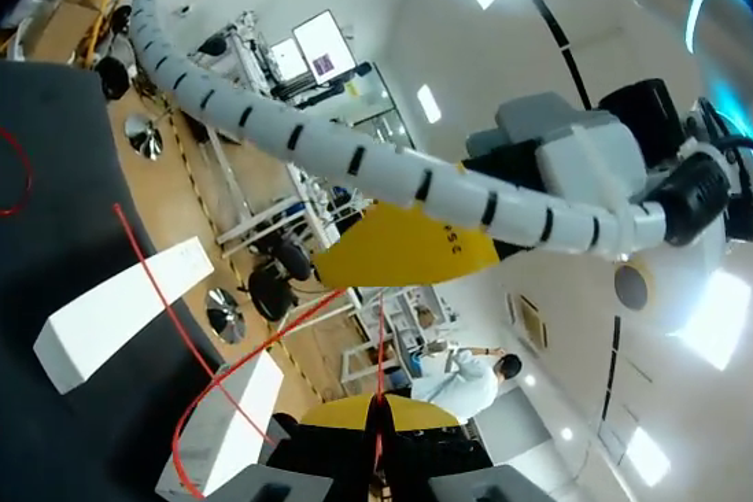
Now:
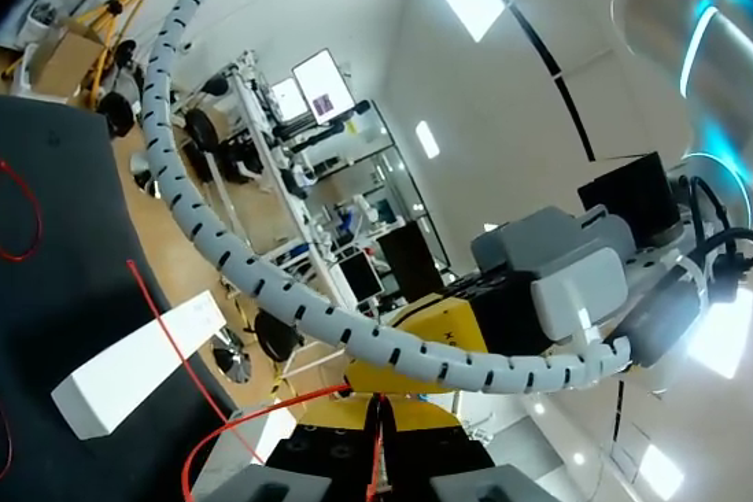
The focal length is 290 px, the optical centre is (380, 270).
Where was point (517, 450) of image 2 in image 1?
[507, 419]
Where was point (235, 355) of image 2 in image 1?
[228, 315]
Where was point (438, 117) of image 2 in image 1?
[441, 82]
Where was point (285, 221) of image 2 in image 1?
[282, 181]
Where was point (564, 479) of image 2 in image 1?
[551, 453]
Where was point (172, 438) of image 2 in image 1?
[155, 392]
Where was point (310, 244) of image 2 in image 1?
[306, 203]
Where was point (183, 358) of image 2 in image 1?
[166, 303]
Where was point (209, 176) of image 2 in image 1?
[206, 137]
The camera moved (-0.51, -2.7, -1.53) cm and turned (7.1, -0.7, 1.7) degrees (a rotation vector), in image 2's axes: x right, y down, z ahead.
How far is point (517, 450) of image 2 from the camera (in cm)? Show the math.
In image 1: (507, 419)
Lens distortion: too large to triangulate
Depth by eye ~ 437.5 cm
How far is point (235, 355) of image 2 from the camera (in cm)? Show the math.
In image 1: (228, 315)
Lens distortion: too large to triangulate
Depth by eye ~ 158.4 cm
